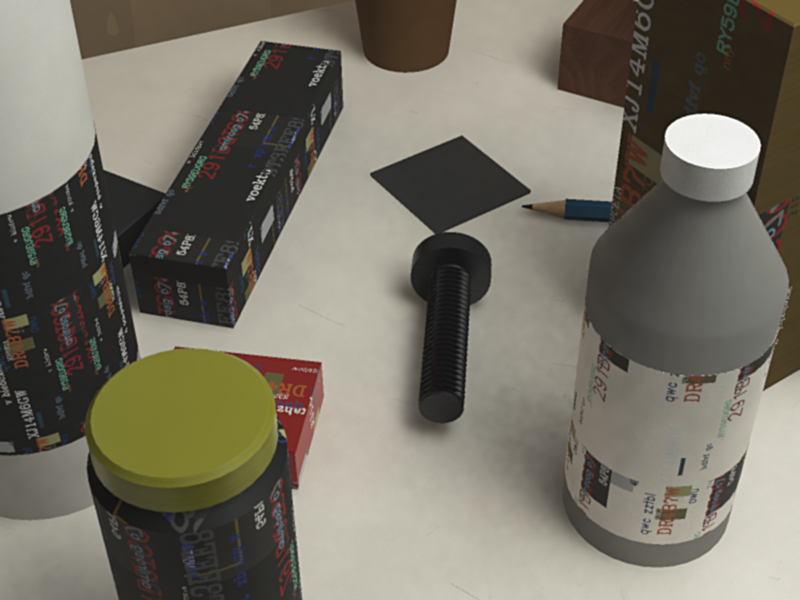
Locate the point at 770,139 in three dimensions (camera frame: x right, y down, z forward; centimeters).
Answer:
(13.3, -5.7, 46.7)

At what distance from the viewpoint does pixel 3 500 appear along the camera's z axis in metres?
0.525

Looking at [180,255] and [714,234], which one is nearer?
[714,234]

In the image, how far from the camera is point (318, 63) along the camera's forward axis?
716mm

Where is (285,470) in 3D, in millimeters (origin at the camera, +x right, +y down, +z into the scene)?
(-35, 53, 402)

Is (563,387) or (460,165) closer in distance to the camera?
(563,387)

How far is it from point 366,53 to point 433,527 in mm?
356

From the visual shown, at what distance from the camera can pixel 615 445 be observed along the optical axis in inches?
18.77

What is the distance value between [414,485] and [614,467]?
0.097 metres

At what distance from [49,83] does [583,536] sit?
26.9cm

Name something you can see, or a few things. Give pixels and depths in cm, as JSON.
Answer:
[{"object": "box", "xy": [238, 187], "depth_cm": 63.4}, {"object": "tile", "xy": [449, 184], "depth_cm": 69.5}]

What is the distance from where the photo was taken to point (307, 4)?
3.545 ft

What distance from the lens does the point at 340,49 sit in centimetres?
80.0

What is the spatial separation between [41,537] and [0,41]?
21.8cm

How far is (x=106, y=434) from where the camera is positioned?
1.260ft

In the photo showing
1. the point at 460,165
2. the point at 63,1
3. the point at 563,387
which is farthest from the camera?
the point at 460,165

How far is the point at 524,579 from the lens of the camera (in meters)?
0.509

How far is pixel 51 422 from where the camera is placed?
19.64 inches
